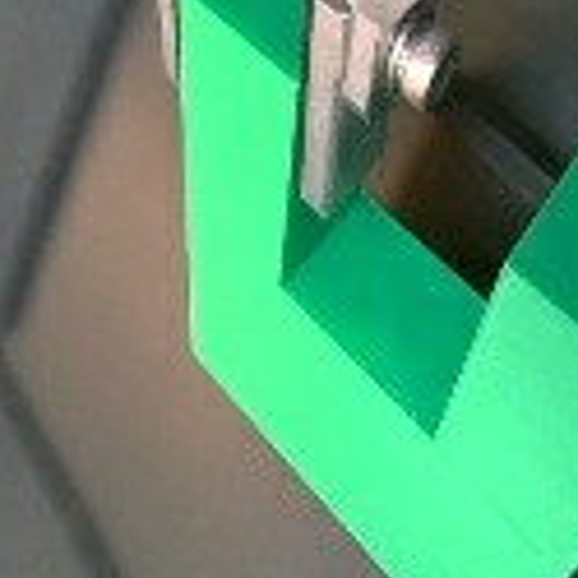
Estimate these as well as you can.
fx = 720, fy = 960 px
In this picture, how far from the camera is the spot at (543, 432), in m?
The spot at (543, 432) appears at a camera distance of 0.124 meters.

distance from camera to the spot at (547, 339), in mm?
Along the camera's viewing axis, the spot at (547, 339) is 112 millimeters out.

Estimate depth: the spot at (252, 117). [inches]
From the lens, the spot at (252, 117) is about 5.5 inches away.

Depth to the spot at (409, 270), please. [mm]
In camera coordinates, the spot at (409, 270) has a depth of 170 millimeters.

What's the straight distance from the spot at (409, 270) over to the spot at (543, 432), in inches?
From the spot at (409, 270) to the spot at (543, 432) it is 2.1 inches.

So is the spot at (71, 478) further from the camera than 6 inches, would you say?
yes

